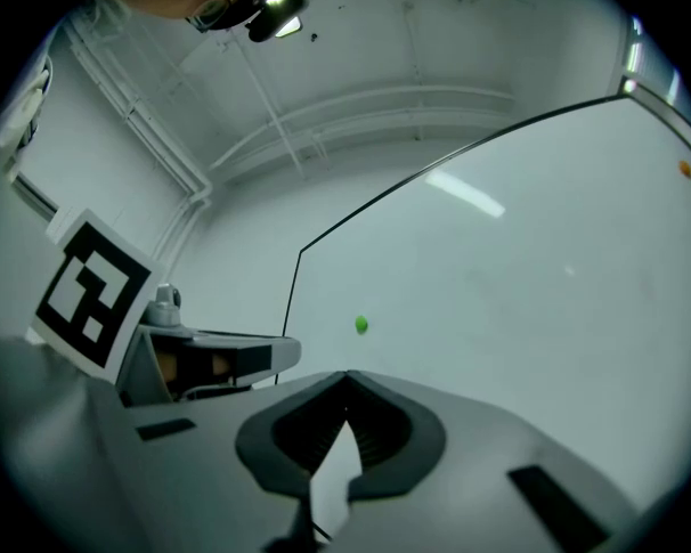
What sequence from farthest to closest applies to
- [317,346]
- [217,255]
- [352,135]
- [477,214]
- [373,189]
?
[352,135] > [217,255] > [373,189] > [317,346] > [477,214]

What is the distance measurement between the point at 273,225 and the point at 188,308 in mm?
1239

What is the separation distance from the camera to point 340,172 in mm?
1714

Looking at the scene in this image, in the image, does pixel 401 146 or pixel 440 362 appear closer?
pixel 440 362

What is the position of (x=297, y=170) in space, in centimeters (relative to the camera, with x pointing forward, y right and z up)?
(201.3, -63.0, 138.0)

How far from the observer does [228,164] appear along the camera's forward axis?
6.209 ft

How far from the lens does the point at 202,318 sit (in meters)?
1.294

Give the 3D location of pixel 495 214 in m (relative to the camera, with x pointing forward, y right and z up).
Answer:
(0.217, 0.241, 0.102)

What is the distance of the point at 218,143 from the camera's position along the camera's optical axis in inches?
70.65

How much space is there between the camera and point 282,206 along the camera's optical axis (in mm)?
1673

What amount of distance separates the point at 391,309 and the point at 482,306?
0.494 ft

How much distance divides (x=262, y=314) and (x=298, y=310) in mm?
730

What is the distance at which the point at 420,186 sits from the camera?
1.217 ft

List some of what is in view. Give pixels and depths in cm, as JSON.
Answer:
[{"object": "green magnet", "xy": [360, 325], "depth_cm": 33.5}]

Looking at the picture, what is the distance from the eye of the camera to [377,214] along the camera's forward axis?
1.478ft

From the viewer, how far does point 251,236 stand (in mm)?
1591

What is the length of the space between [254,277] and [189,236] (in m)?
1.486

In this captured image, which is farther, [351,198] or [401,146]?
[401,146]
